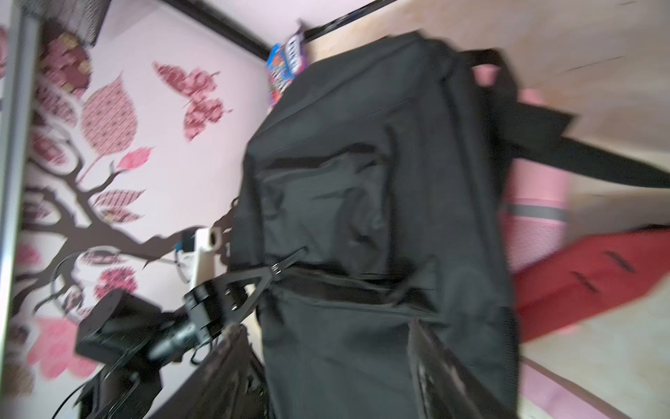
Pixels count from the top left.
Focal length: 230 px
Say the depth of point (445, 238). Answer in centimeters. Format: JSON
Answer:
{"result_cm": 18.2}
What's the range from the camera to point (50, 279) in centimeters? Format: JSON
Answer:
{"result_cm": 48.4}
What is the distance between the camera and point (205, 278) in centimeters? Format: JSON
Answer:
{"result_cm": 33.7}
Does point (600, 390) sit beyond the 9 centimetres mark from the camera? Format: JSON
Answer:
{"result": true}
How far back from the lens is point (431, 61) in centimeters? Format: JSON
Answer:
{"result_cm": 19.8}
